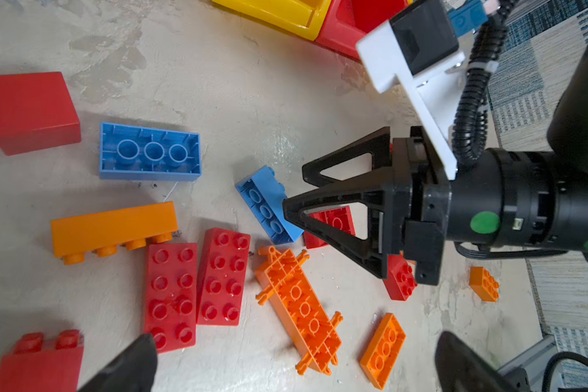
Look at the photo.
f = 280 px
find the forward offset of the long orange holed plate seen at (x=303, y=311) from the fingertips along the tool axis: 107 mm.
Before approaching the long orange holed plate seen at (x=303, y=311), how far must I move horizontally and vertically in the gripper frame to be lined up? Move the gripper 5 mm right and 112 mm down.
